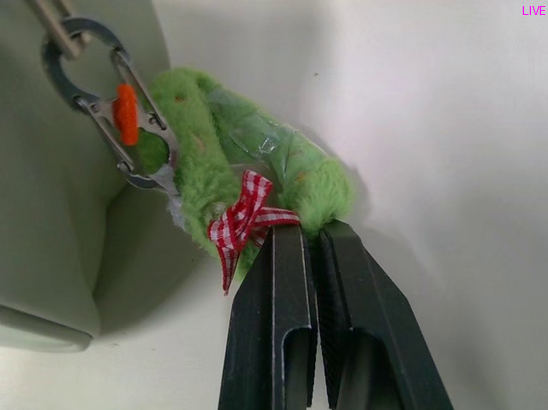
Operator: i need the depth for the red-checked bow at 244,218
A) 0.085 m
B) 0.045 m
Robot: A)
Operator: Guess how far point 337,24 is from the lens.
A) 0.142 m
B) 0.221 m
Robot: A)
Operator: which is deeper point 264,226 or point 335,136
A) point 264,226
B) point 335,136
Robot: B)
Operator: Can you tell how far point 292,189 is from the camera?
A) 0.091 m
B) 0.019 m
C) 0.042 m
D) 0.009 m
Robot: A)
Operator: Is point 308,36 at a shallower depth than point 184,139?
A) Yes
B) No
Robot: B)
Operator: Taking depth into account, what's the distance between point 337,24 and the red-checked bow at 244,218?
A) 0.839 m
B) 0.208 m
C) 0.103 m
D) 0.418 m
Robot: C)
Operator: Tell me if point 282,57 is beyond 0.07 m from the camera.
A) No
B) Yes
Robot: B)
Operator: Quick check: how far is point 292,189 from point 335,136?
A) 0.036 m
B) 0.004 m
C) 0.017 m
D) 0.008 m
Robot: A)
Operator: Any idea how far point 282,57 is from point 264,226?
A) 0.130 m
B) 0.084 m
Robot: B)
